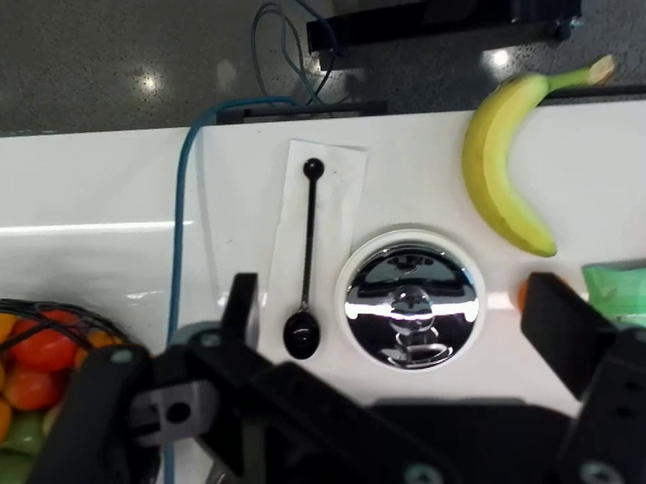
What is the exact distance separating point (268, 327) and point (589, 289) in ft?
1.061

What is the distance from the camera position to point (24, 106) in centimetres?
139.7

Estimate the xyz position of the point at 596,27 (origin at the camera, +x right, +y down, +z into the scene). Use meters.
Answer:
(0.637, -0.503, 1.193)

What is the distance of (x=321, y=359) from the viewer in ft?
1.754

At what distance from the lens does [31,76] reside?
4.532 ft

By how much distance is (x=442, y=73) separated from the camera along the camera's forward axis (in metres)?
1.239

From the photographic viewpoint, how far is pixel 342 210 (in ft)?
1.650

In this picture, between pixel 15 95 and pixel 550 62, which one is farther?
pixel 15 95

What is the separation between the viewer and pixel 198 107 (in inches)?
52.83

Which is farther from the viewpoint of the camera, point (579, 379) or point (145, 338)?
point (145, 338)

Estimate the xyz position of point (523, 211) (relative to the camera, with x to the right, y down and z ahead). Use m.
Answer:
(0.181, -0.028, 0.459)

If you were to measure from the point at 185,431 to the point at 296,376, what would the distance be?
38 millimetres

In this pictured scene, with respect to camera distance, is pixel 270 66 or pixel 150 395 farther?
pixel 270 66

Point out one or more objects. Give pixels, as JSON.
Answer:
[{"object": "orange", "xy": [521, 294]}]

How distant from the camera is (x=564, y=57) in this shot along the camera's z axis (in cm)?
120.9

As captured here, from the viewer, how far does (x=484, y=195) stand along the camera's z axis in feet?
1.500

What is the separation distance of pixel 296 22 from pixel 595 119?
970 mm

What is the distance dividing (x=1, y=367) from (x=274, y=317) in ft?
0.937
